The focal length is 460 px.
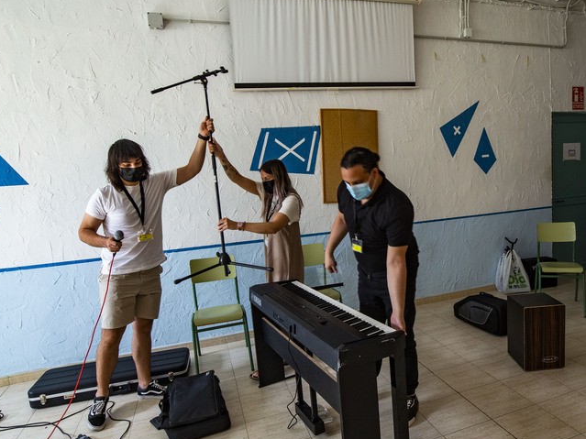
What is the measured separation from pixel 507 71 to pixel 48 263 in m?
4.53

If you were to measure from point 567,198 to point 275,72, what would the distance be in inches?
144

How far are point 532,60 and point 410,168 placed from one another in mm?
1887

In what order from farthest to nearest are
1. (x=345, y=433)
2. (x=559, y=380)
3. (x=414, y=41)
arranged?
(x=414, y=41) → (x=559, y=380) → (x=345, y=433)

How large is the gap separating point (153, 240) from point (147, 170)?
0.44 meters

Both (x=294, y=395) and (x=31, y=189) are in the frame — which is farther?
(x=31, y=189)

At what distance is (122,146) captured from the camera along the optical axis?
9.15 feet

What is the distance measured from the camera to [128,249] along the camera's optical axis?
2.89 m

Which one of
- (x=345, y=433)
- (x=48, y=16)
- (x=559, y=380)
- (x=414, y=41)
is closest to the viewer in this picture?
(x=345, y=433)

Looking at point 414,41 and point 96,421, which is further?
point 414,41

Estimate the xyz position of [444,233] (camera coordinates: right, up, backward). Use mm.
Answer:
(1542, -140, -4452)

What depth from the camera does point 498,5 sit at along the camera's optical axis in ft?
14.6

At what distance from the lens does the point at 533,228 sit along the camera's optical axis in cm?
478

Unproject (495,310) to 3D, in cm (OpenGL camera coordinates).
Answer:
(165, -74, -350)

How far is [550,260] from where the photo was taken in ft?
14.7

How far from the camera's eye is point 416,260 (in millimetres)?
2459

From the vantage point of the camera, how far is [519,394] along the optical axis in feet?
8.48

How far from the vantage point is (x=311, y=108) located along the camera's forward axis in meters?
4.01

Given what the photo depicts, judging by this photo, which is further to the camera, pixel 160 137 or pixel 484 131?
pixel 484 131

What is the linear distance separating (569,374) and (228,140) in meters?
3.06

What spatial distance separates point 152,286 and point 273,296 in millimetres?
905

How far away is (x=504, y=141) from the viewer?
4602mm

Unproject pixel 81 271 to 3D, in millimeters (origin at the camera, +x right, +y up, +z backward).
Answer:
(-1566, -398, -3684)
